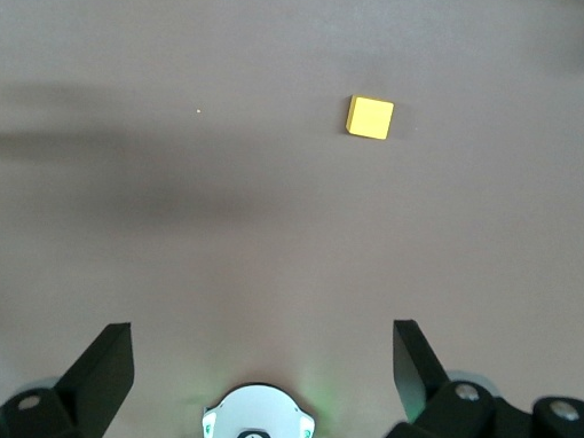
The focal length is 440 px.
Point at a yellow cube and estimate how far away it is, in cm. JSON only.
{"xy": [370, 115], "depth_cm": 58.3}
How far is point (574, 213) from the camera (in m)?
0.656
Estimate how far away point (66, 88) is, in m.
0.629
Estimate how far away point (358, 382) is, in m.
0.730
